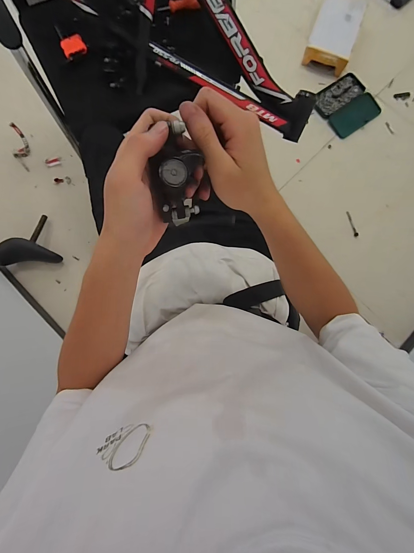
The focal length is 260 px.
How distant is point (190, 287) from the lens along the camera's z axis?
0.411 metres

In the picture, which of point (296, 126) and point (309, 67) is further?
point (309, 67)

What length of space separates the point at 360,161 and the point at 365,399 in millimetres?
1226

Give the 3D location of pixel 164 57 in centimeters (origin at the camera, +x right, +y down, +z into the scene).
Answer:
(-10.3, -52.9, 62.5)

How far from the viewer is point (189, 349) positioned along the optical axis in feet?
1.102

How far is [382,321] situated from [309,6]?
1.498 meters

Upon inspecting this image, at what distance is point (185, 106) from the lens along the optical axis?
21.4cm

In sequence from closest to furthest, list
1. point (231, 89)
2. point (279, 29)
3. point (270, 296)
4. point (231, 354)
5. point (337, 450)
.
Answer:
point (337, 450) < point (231, 354) < point (270, 296) < point (231, 89) < point (279, 29)

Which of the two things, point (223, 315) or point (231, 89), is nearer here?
point (223, 315)

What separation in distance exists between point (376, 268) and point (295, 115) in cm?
72.5

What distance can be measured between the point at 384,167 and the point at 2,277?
64.05 inches

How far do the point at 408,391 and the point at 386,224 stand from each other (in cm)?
110.5

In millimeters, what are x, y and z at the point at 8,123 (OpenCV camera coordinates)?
(-832, -641, 1082)

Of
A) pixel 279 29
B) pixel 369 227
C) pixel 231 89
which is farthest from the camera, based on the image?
pixel 279 29

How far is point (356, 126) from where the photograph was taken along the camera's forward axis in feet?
3.765

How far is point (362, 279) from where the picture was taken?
1.086 meters

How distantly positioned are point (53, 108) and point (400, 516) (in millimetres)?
877

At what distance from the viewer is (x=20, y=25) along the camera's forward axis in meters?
0.696

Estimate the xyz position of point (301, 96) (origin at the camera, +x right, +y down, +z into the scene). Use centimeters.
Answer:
(25.5, -48.8, 70.1)

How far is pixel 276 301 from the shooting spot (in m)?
0.466

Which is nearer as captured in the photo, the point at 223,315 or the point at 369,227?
the point at 223,315

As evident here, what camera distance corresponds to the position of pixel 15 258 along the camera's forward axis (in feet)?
3.290

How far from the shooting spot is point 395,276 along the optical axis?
108.1cm
